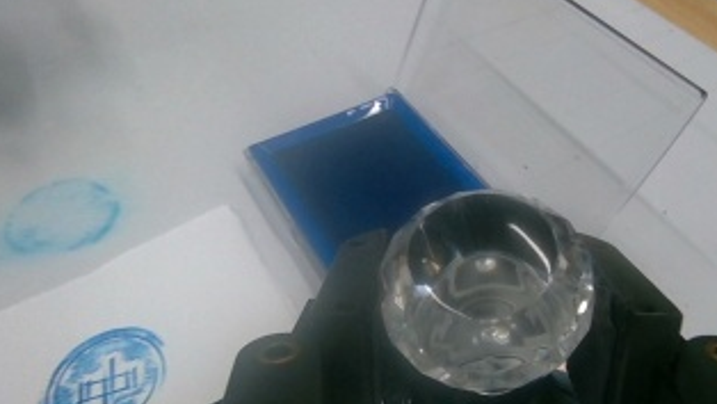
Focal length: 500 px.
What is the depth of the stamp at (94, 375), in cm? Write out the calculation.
Actual size ≈ 4.1 cm
Endpoints: (51, 378), (162, 372)
Size in the image = sqrt((162 - 51)^2 + (378 - 372)^2) = 111 px
Depth = focal length * actual size / size in the image = 500 * 4.1 / 111 = 18.5 cm
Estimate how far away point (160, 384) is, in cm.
18.7
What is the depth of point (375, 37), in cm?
32.2
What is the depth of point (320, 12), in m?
0.334
